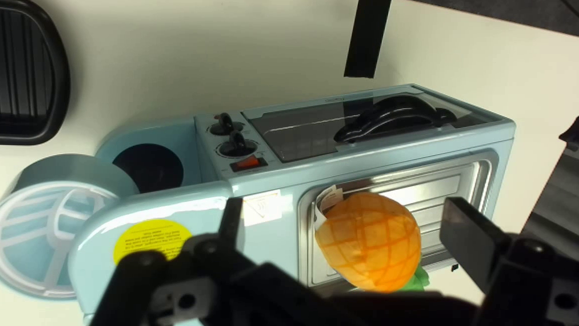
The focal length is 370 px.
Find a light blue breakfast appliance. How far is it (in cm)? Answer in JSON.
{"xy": [269, 254], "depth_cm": 34.2}
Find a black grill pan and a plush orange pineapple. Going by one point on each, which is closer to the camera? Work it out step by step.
Black grill pan: pixel (0, 72), depth ≈ 39.7 cm
Plush orange pineapple: pixel (369, 242), depth ≈ 30.3 cm
Comparison: 30.3 < 39.7
Closer to the camera: plush orange pineapple
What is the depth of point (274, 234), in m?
0.335
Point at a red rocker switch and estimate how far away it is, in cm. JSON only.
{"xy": [248, 162], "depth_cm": 32.9}
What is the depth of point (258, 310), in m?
0.088
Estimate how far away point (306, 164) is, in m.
0.320
